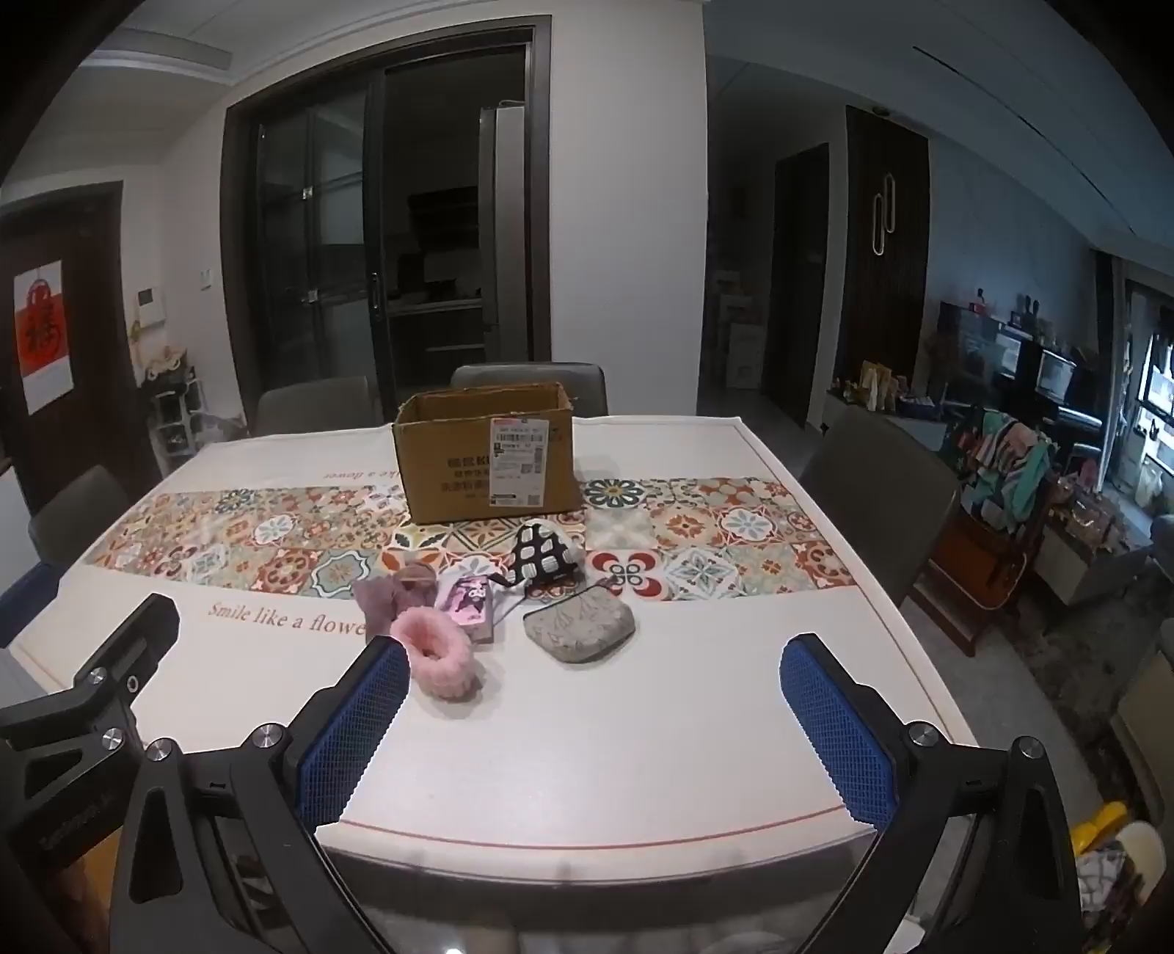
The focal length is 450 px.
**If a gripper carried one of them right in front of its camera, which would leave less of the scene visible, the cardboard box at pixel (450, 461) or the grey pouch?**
the cardboard box

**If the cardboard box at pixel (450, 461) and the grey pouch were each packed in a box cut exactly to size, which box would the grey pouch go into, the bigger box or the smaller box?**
the smaller box

